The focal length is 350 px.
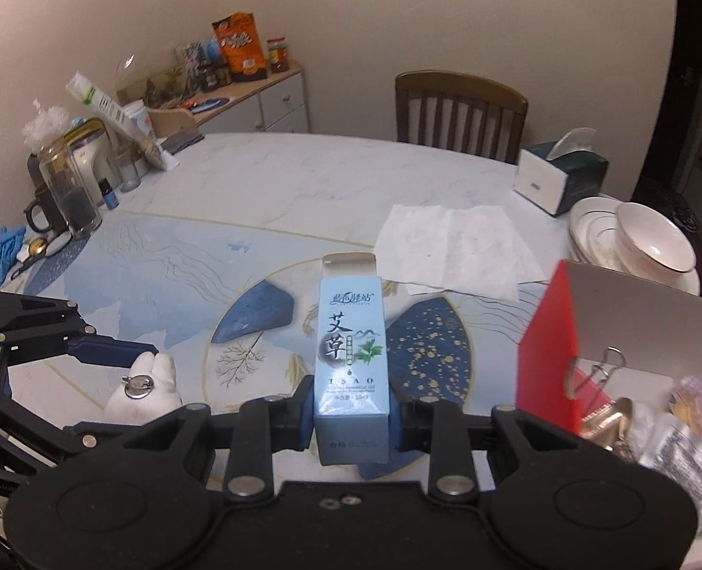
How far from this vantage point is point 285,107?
112.6 cm

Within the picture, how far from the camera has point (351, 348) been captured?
0.457 feet

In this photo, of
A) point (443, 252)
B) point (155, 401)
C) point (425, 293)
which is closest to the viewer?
point (155, 401)

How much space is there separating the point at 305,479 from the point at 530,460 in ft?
0.722

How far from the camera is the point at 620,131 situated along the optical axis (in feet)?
2.874

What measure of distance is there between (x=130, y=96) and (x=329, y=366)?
104.9 cm

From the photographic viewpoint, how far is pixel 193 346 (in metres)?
0.326

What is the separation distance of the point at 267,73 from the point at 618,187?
1.337 m

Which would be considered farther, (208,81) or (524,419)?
(208,81)

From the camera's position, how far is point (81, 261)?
0.450 m

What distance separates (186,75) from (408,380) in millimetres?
1166

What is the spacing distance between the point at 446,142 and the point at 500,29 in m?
0.478

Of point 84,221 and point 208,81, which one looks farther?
point 208,81

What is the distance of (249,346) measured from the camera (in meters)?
0.324

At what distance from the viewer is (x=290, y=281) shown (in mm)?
382

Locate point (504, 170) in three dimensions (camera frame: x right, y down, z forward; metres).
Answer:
(0.260, -0.198, 0.544)

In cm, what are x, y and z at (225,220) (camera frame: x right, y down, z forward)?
(-17.7, -9.3, 47.7)

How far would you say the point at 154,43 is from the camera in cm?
82.9

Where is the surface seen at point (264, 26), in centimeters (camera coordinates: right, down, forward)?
(-32.8, -99.0, 105.8)

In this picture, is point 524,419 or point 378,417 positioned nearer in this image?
point 524,419

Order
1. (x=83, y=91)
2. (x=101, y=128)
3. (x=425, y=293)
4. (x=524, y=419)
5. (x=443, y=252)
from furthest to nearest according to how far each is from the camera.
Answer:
1. (x=101, y=128)
2. (x=83, y=91)
3. (x=443, y=252)
4. (x=425, y=293)
5. (x=524, y=419)

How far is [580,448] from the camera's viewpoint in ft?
0.196

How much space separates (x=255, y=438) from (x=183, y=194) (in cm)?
57.9
